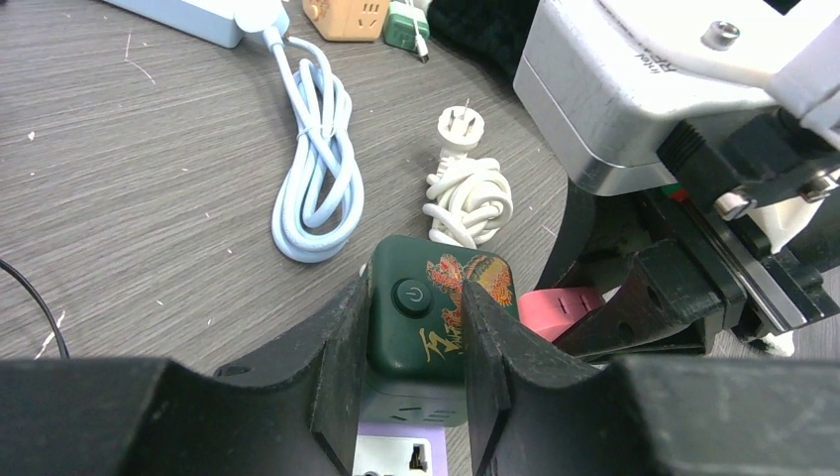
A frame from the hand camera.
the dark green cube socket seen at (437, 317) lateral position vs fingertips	Right by 0.8 centimetres
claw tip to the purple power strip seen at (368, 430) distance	6.8 centimetres
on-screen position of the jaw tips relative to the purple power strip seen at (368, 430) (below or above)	Above
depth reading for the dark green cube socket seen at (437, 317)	14.4 centimetres
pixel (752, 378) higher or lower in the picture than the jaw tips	Lower
